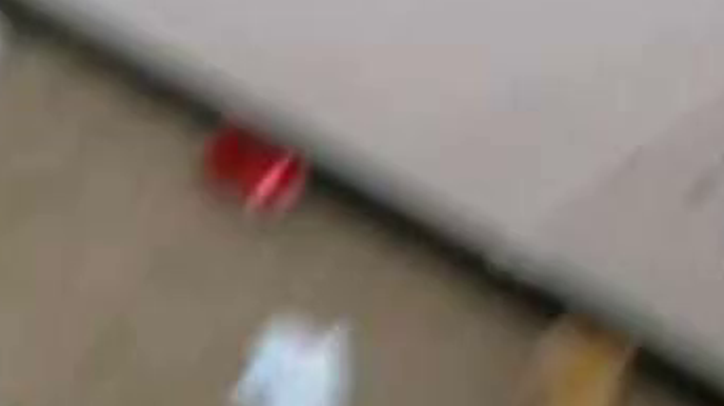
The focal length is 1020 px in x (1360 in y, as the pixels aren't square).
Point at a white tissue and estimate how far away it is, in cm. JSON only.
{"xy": [293, 392], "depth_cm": 99.5}
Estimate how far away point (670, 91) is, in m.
1.012
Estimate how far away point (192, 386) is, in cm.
100.5
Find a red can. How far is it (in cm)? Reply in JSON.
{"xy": [253, 171], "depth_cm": 120.9}
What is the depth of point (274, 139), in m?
1.274
